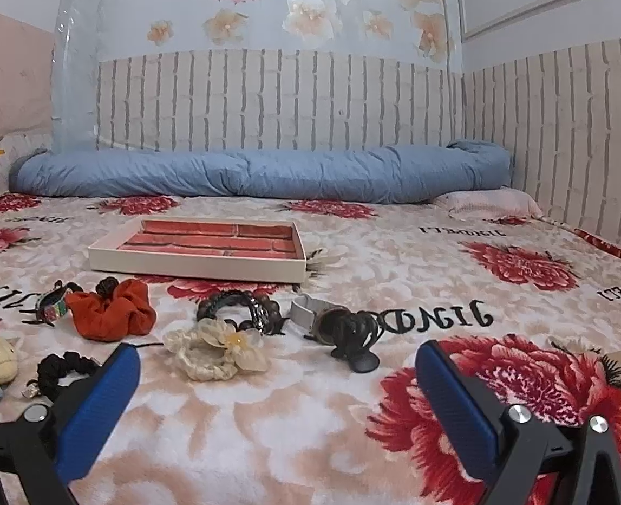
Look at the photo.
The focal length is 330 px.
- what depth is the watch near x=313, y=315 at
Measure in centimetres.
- Approx. 33.5 centimetres.
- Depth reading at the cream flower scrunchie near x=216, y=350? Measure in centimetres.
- Approx. 26.4 centimetres.
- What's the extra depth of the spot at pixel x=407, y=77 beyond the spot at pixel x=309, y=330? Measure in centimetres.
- Approx. 107.8 centimetres.
